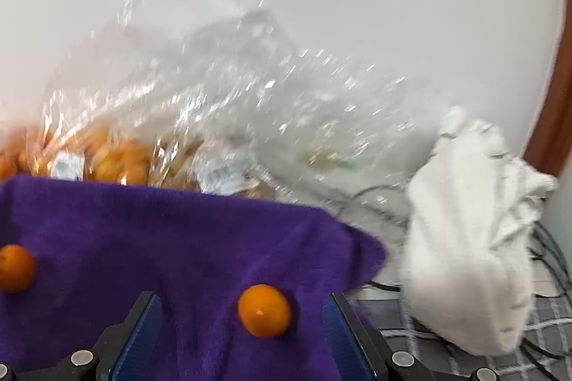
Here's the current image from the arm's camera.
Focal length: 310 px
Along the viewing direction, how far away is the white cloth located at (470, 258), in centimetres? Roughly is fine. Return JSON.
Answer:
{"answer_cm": 17}
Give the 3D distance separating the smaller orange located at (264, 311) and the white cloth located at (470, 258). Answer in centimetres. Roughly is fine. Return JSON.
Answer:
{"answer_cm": 15}
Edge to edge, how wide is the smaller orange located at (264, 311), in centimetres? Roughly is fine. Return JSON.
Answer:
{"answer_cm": 4}
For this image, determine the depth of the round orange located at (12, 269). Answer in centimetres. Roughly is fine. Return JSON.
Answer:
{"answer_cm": 19}
